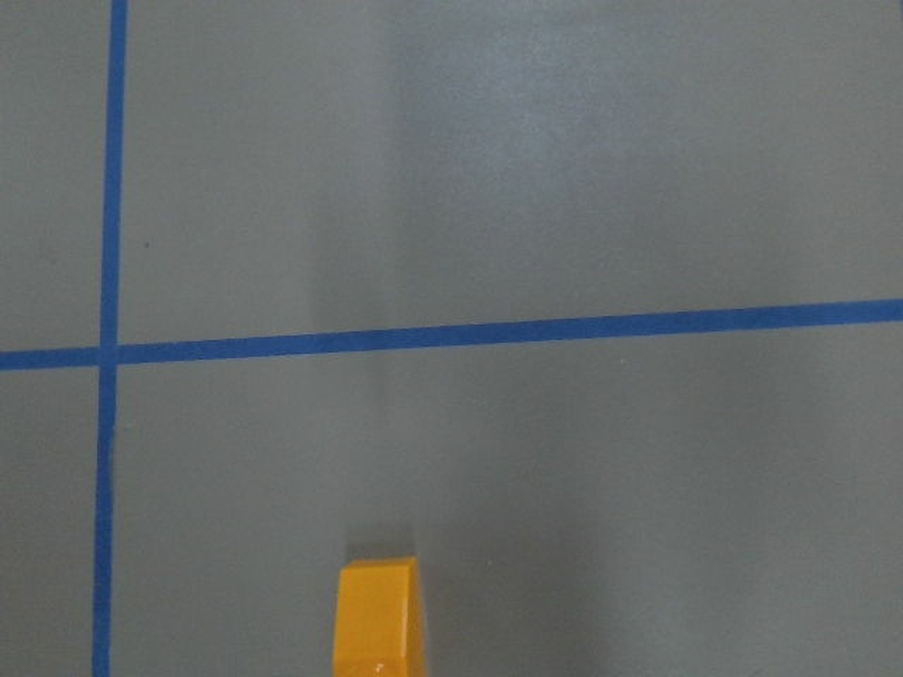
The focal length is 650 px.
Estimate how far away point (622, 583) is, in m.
0.292
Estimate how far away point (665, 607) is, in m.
0.289
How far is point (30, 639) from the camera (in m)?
0.325
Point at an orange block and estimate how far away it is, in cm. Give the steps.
Position in the image: (377, 614)
Edges: (336, 617), (421, 617)
Size in the image = 421 - 336 = 85 px
Actual size ~ 3.8 cm
Depth = focal length * actual size / size in the image = 650 * 3.8 / 85 = 29.1 cm
